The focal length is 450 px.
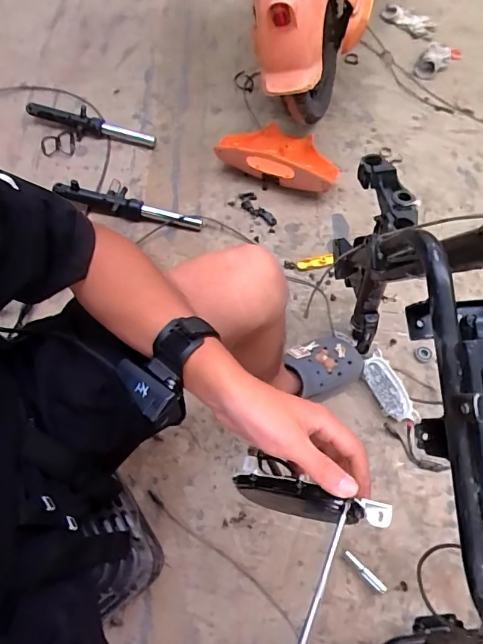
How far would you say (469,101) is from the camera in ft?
3.880

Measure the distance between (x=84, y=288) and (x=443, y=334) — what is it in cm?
31.6

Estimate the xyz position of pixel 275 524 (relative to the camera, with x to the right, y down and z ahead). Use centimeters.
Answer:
(5.9, 34.9, 77.0)

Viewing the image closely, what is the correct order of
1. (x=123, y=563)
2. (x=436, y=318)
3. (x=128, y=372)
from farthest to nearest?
(x=123, y=563), (x=128, y=372), (x=436, y=318)

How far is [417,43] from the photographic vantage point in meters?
1.244

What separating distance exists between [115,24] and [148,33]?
0.123 meters

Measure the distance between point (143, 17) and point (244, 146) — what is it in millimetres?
699

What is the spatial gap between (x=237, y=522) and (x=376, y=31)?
1.327 metres

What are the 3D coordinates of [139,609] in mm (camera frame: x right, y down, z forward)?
(-163, 459, 713)

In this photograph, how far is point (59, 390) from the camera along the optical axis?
469 millimetres

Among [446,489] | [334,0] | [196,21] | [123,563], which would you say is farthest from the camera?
[196,21]

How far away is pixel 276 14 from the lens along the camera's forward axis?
831 millimetres

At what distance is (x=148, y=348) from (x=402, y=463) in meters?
0.604

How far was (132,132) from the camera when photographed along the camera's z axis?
109.9 cm

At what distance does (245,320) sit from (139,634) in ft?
1.873

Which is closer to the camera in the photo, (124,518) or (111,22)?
(124,518)

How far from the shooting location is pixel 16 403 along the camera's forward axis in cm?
45.7

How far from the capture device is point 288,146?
107.7 cm

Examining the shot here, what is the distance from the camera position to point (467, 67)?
124.8 cm

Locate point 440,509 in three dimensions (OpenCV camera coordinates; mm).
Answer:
(348, 327, 779)

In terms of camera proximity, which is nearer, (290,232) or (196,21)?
(290,232)

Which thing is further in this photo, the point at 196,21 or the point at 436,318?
the point at 196,21

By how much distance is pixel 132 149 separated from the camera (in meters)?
1.113
